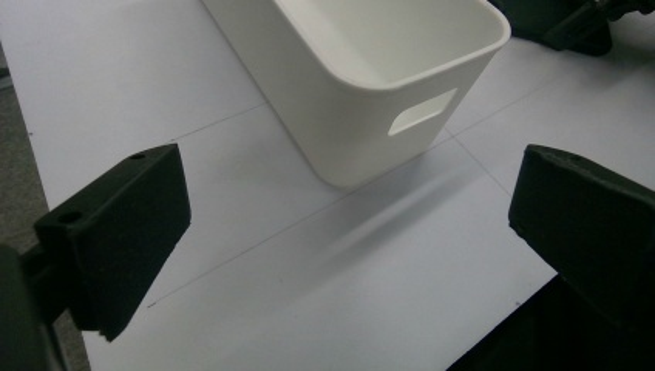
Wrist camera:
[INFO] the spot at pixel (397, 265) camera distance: 19.3 centimeters
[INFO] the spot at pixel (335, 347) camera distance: 16.9 centimeters
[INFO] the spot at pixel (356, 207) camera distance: 20.9 centimeters
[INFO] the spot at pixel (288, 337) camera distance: 16.9 centimeters
